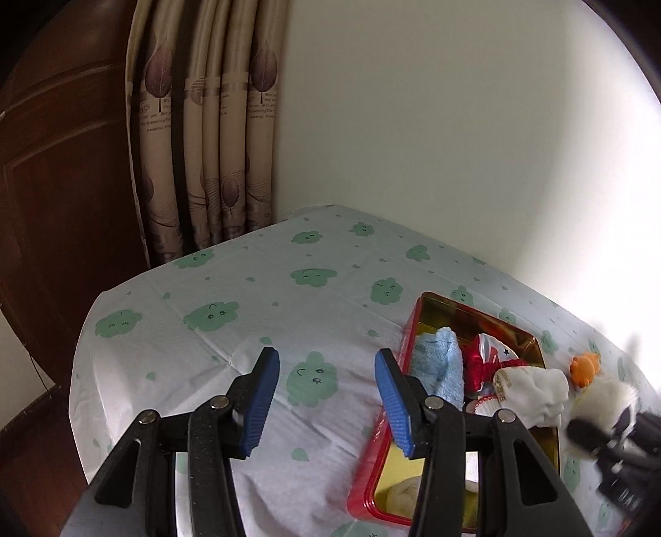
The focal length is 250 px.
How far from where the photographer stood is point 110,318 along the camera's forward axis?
222mm

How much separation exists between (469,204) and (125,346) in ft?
1.974

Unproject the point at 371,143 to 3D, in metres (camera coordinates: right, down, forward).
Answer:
(0.104, -0.322, 0.509)

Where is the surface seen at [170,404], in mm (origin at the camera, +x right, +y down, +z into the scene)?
(-130, 99, 166)

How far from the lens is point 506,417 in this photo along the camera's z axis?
59 mm

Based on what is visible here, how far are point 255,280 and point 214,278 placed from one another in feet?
0.181

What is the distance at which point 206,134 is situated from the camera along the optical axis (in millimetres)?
515

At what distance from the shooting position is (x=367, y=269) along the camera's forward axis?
1.294 ft

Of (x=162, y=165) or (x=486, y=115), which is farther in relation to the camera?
(x=162, y=165)

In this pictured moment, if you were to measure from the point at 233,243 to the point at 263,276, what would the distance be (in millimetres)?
104

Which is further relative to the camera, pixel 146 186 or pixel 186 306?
pixel 146 186

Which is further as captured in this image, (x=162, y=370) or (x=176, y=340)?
(x=176, y=340)

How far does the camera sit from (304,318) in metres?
0.285

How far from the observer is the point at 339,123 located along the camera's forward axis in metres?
0.529

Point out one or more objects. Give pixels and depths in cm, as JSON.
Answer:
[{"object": "cloud-print tablecloth", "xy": [247, 313], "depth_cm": 27.4}, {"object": "patterned curtain", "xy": [206, 136], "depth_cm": 51.8}]

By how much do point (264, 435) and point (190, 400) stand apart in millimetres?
69

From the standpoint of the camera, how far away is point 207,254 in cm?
35.4

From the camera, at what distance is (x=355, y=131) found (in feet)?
1.692
